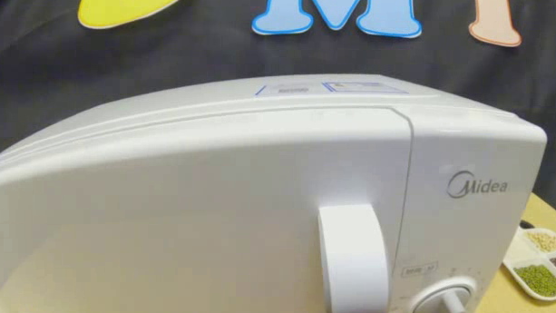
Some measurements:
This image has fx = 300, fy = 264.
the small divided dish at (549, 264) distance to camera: 25.7 centimetres.
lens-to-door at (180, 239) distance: 12.5 centimetres.
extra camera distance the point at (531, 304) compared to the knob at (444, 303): 8.8 centimetres.
